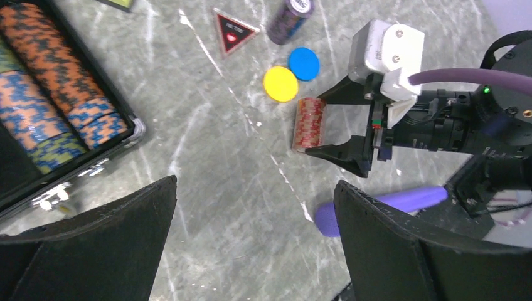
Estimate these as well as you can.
Operator: is it lined up with the blue disc at pixel (303, 62) within 5 centimeters or not
Yes or no?
Robot: No
Operator: Is the arm lined up on the yellow disc at pixel (281, 87), give or take 4.8 centimeters? Yes or no?
Robot: No
Operator: In a straight line, how far is the dark red triangle from the fingertips? Reply in plain English.
Robot: Roughly 27.8 centimeters.
Operator: What is the distance between the camera and the purple cylinder at pixel (287, 28)? Reply in plain English.
Robot: About 34.8 centimeters from the camera.
Operator: How far are the pincers' tips from the black case at pixel (30, 189)? Reply in plain English.
Robot: Around 21.6 centimeters, I'd say.
Operator: how much further forward from the jaw tips to the blue disc at pixel (303, 62)
Reply in plain English.
Robot: The blue disc at pixel (303, 62): 26.6 centimeters.
